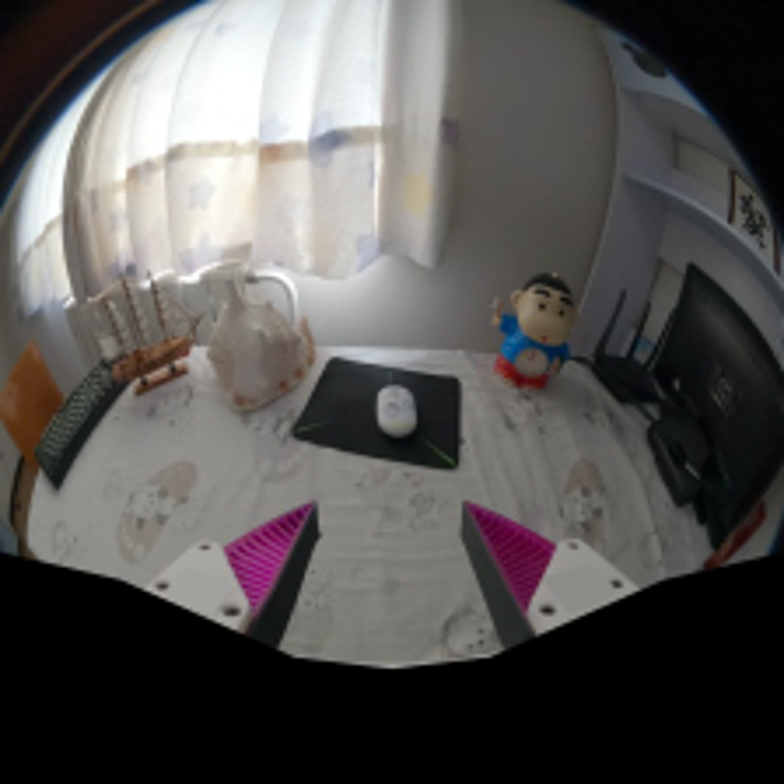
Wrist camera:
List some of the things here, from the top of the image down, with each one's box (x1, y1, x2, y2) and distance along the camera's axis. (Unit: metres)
cartoon boy figurine: [494, 273, 578, 388], 0.451 m
wooden model ship: [98, 276, 203, 396], 0.431 m
black mouse pad: [294, 357, 462, 469], 0.476 m
white computer mouse: [378, 385, 416, 438], 0.446 m

